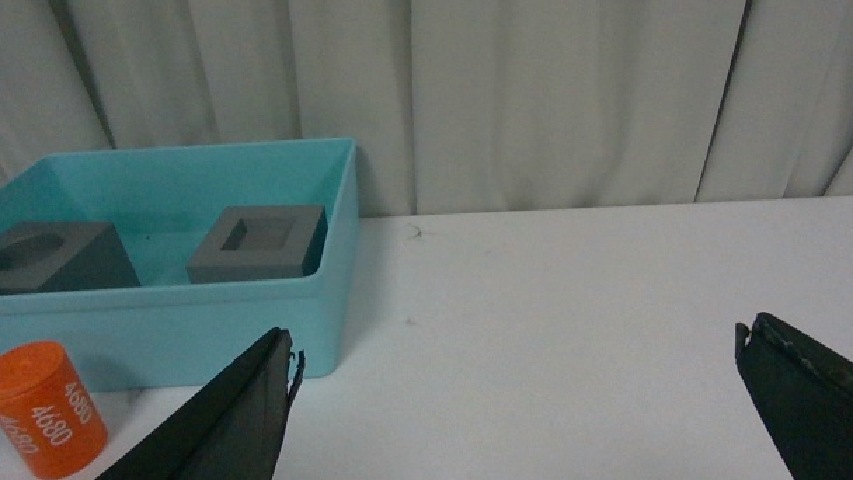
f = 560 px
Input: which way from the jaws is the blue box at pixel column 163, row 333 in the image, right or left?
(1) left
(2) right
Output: 1
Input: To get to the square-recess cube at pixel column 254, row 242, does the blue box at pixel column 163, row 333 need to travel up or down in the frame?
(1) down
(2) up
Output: 2
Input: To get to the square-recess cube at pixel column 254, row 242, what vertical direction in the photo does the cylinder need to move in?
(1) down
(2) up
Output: 2
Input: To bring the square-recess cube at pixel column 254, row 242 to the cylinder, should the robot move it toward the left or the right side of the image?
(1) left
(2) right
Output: 1
